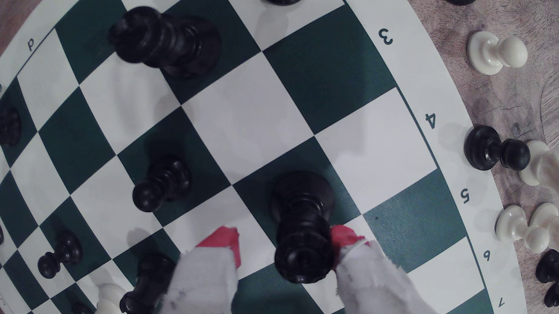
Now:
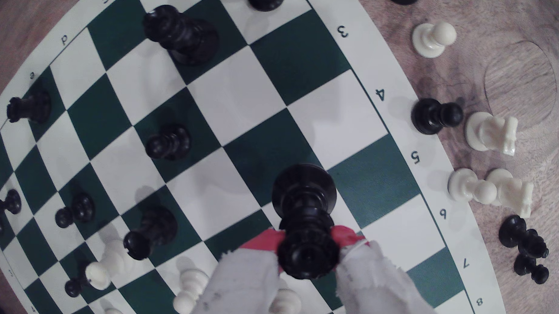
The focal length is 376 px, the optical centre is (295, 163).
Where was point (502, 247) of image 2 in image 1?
[537, 282]
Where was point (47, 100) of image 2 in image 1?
[16, 119]
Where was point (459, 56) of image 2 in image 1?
[517, 73]
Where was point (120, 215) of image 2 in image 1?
[111, 259]
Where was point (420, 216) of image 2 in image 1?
[464, 259]
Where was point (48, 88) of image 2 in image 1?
[17, 104]
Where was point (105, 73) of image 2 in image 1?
[78, 87]
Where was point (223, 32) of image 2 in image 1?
[228, 34]
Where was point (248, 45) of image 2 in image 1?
[261, 51]
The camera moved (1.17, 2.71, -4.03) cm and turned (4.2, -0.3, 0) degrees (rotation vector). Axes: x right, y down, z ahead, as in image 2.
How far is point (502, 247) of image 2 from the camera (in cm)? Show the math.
Same point in image 1: (537, 282)
Lens distortion: too large to triangulate
Estimated depth ~ 19.1 cm
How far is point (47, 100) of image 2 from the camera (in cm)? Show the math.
Same point in image 1: (16, 119)
Lens distortion: too large to triangulate
Estimated depth ~ 17.8 cm
